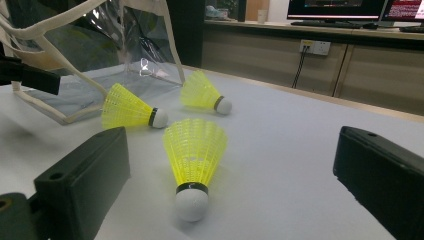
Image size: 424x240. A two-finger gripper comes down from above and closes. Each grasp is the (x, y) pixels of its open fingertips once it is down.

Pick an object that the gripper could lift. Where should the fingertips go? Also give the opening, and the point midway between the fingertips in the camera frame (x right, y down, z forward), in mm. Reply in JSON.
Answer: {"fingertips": [[143, 183], [243, 181]], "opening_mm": 87, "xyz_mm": [-15, 55, 191]}

